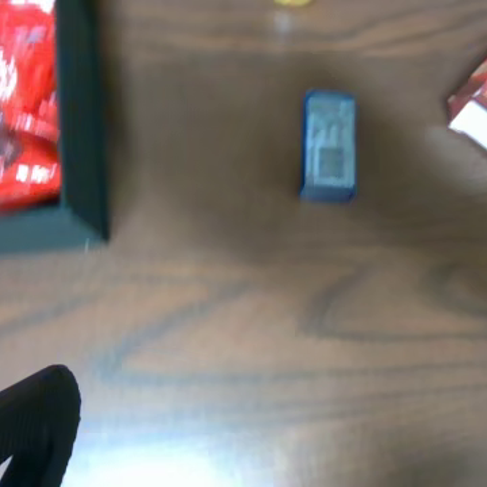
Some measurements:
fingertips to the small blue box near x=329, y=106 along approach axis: 0.263 m
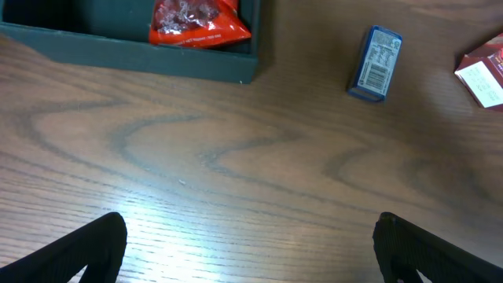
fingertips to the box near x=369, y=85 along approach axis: 0.205 m
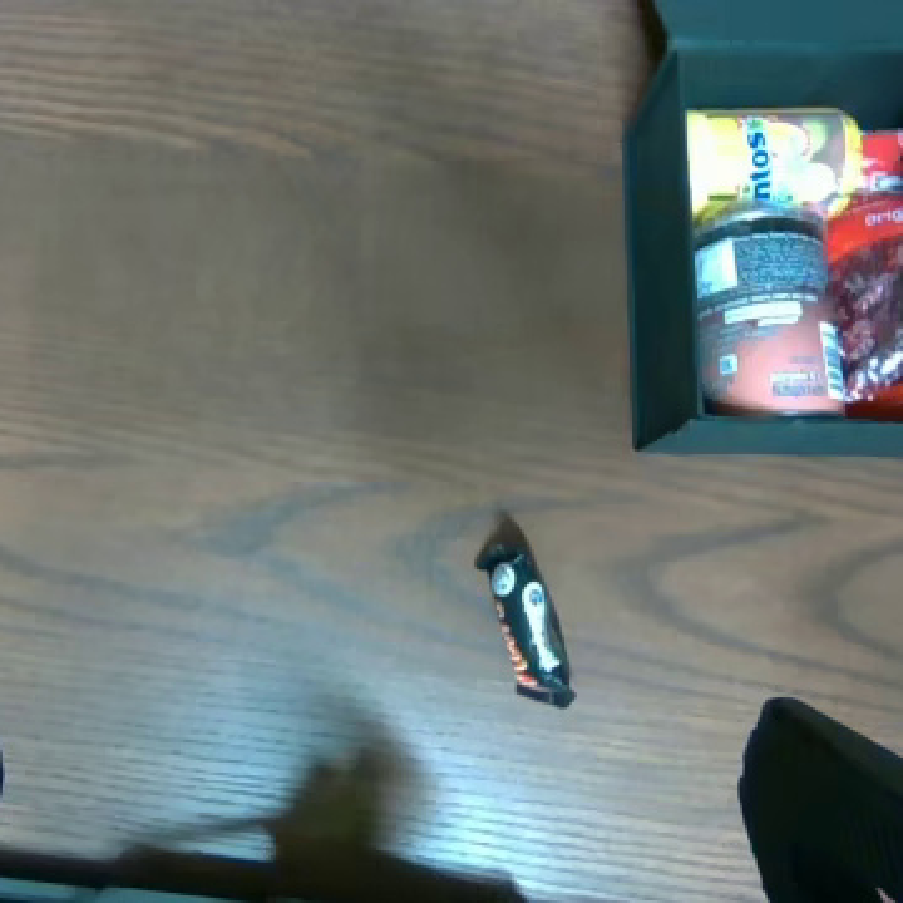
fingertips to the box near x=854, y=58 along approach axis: 0.350 m
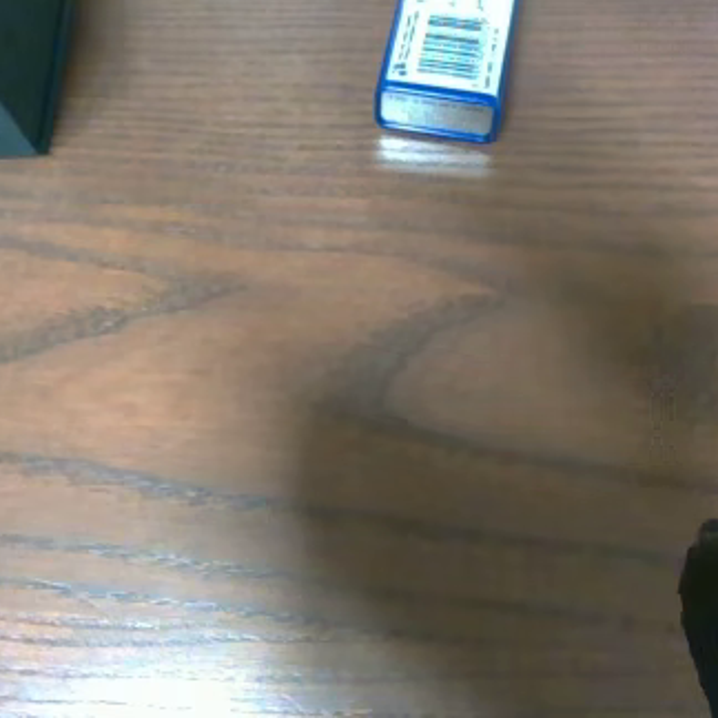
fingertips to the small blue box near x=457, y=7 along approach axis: 0.181 m
